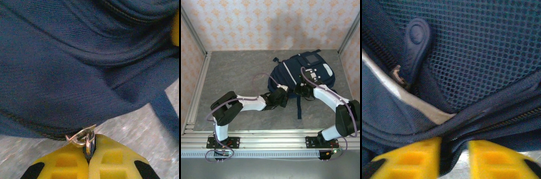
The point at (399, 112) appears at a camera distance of 3.8 inches.
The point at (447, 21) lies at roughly 3.1 inches from the camera.
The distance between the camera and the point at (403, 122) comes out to 3.8 inches.
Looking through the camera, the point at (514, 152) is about 2.7 inches away.
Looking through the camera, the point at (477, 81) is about 3.4 inches away.
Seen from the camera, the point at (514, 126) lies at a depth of 3.5 inches.
